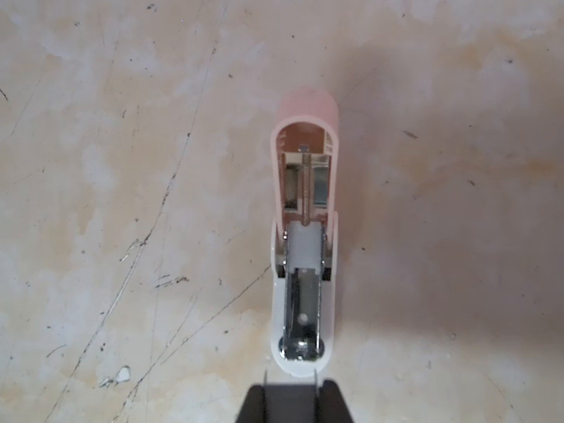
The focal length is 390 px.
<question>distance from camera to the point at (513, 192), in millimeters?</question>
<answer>175 mm</answer>
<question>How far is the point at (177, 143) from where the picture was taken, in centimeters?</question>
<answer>19.4 cm</answer>
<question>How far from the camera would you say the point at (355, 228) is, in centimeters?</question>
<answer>18.1 cm</answer>
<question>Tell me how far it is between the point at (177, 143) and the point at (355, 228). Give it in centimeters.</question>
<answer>9.6 cm</answer>
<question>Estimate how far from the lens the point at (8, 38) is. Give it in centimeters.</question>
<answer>21.0 cm</answer>
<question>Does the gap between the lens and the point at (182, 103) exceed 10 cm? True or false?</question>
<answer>true</answer>
